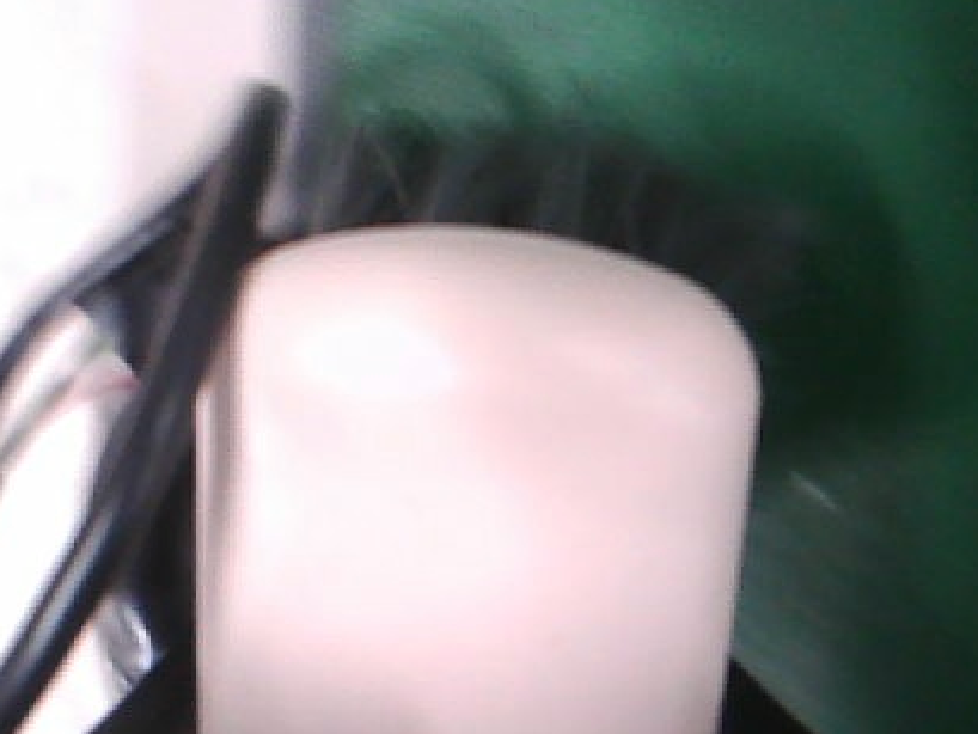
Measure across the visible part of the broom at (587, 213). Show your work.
True size ≈ 7.0 cm
Opposite edges: (312, 155), (803, 260)
Apparent size = sqrt((803 - 312)^2 + (260 - 155)^2) = 502 px
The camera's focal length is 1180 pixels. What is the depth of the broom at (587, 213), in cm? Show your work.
Distance = focal length * true size / apparent size = 1180 * 7.0 / 502 = 16.5 cm
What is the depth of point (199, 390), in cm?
9.9
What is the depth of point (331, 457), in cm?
9.1
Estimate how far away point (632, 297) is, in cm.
9.2
